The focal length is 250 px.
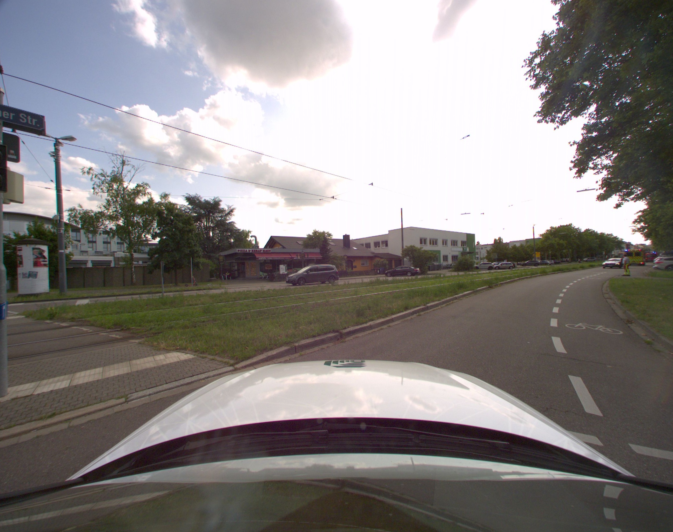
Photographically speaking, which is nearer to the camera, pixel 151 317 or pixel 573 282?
pixel 151 317

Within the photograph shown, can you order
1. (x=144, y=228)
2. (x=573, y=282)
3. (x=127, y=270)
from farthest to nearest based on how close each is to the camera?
(x=127, y=270) → (x=144, y=228) → (x=573, y=282)

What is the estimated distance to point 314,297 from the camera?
12.2 m

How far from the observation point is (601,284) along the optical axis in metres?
13.9

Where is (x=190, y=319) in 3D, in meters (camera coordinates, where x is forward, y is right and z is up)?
(7.39, -4.42, -1.60)

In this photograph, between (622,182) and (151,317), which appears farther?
(622,182)

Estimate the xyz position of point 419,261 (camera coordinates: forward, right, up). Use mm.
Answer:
(38776, 12010, 464)

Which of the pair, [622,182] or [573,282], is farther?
[573,282]

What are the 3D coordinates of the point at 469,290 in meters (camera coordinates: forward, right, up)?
(11.81, 6.00, -1.19)

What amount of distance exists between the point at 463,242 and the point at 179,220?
63744mm

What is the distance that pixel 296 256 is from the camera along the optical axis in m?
34.4

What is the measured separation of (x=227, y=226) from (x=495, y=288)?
5634 cm

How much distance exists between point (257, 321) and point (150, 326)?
108 inches

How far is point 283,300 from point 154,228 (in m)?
25.0

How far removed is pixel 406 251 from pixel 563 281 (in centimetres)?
2299

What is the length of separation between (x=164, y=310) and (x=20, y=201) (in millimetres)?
7326

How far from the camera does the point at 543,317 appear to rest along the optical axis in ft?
22.2

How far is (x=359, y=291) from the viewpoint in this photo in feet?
46.4

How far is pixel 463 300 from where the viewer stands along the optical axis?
9611mm

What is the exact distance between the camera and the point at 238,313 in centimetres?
818

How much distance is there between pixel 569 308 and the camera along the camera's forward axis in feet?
25.7

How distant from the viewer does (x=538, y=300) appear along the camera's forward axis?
30.4 feet

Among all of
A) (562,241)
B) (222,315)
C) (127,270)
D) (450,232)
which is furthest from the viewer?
(562,241)
